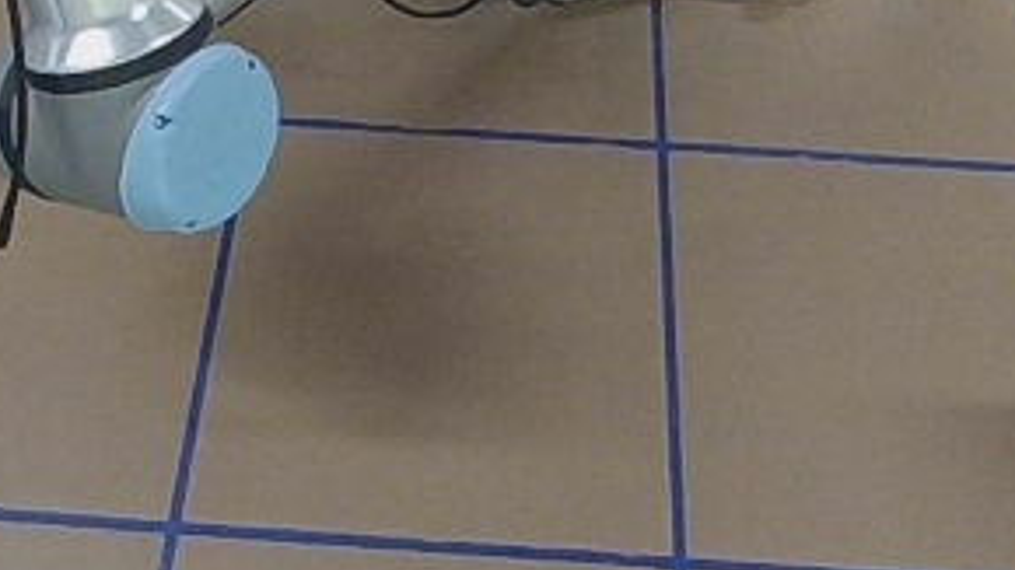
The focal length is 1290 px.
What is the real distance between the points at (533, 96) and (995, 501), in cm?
54.0
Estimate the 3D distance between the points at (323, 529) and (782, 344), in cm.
42.2
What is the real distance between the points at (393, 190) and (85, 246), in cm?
28.4
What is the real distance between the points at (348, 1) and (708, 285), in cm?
47.3
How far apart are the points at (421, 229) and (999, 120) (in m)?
0.57
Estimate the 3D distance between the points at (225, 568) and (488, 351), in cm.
28.1
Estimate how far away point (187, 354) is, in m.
1.11
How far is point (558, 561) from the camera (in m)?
1.01
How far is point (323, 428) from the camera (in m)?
1.07
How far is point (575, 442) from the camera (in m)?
1.06
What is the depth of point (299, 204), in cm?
119.4
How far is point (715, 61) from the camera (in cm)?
130.0
